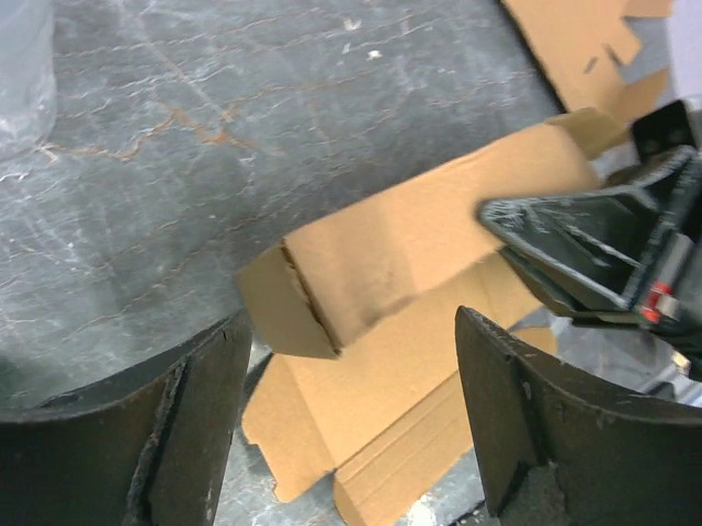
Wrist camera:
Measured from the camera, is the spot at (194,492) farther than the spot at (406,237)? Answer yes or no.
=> No.
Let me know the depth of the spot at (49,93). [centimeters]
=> 18.5 centimeters.
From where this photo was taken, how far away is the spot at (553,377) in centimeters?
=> 8.6 centimeters.
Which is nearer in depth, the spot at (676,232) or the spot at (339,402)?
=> The spot at (676,232).
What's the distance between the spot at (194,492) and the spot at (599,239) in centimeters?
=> 21.1 centimeters.
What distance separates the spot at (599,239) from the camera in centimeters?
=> 21.7 centimeters.
